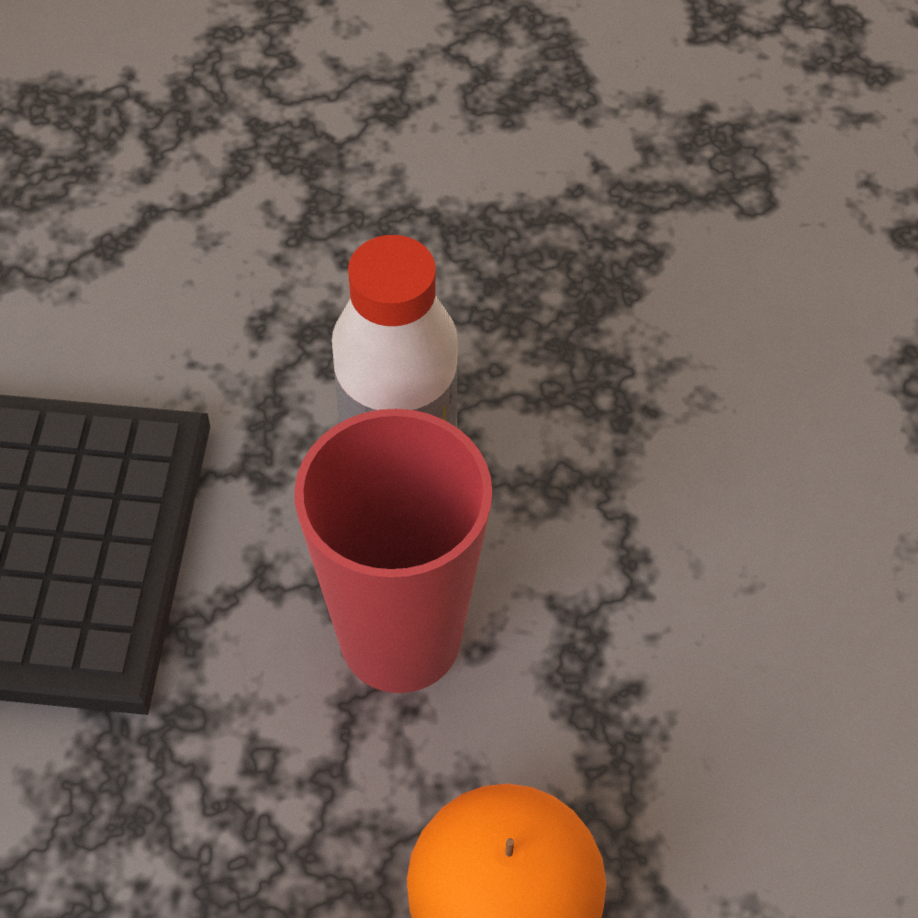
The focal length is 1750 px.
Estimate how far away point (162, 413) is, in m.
0.713
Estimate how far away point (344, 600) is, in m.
0.596
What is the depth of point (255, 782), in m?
0.642
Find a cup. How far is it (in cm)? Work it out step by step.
Position in the image: (395, 520)
Opposite edges: (302, 529), (476, 567)
Apparent size = sqrt((476 - 302)^2 + (567 - 529)^2) = 178 px
Actual size ≈ 6.2 cm
Distance from the camera = focal length * actual size / apparent size = 1750 * 6.2 / 178 = 61.0 cm
